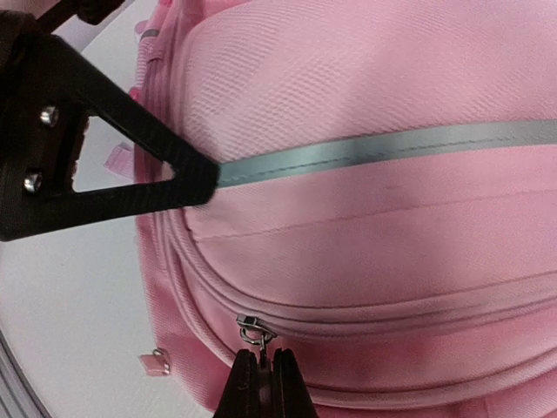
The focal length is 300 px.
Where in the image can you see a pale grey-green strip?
(392,144)

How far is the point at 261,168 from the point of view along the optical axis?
115 millimetres

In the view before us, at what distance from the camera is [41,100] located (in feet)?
0.249

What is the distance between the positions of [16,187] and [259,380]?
3.89 inches

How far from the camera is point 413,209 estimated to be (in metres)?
0.100

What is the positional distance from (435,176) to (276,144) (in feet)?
0.198

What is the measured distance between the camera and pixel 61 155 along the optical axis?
9.0 cm

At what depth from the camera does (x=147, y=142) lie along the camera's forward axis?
105mm

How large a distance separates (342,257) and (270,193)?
3.6 cm

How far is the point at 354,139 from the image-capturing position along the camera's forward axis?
0.102 meters

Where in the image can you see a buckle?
[155, 361]

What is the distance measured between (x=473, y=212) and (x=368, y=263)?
0.145 feet

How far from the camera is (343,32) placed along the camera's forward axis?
0.347ft

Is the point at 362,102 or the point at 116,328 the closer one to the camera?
the point at 362,102

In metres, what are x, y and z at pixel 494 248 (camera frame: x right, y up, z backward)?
(0.083, -0.015, -0.090)

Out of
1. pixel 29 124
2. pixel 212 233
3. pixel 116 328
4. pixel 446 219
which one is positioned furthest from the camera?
pixel 116 328

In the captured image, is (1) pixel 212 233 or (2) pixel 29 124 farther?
(1) pixel 212 233

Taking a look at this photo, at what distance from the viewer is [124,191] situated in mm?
103

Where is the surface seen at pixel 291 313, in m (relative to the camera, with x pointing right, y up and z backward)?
(0.008, -0.039, -0.109)

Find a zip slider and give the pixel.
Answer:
[251, 327]
